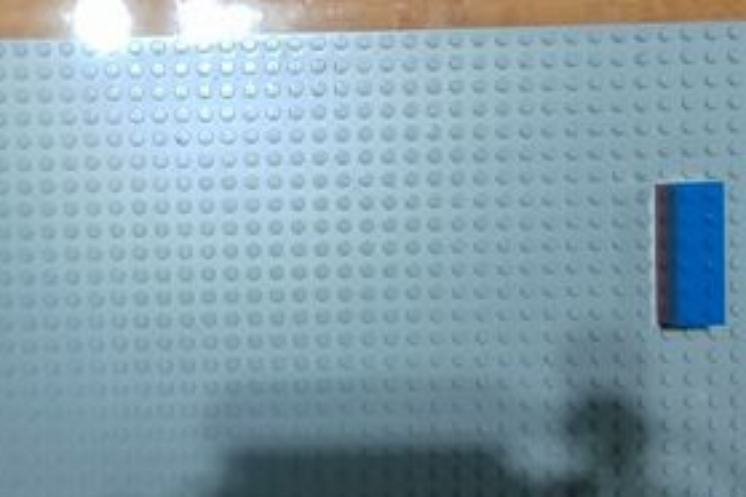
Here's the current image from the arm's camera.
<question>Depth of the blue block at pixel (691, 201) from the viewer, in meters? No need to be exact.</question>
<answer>About 0.41 meters.</answer>
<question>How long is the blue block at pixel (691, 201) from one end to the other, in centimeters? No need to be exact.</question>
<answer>5 centimeters, roughly.</answer>
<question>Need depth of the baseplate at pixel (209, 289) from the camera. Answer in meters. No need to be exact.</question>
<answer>I'd estimate 0.42 meters.</answer>
